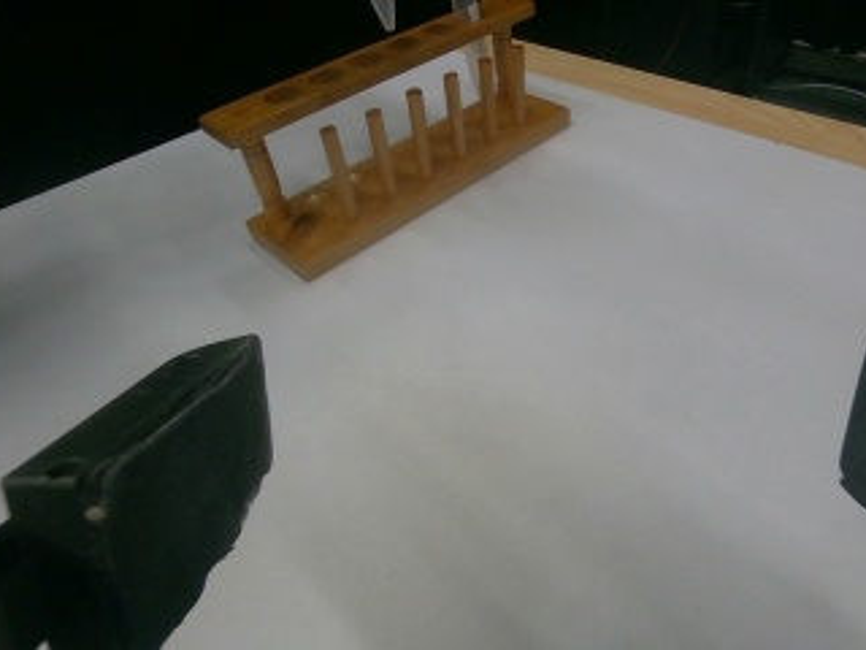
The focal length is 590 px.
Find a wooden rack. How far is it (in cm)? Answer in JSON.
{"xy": [320, 223], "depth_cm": 36.1}
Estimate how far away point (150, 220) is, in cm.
41.0
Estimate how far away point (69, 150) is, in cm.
60.1
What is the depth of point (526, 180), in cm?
40.4
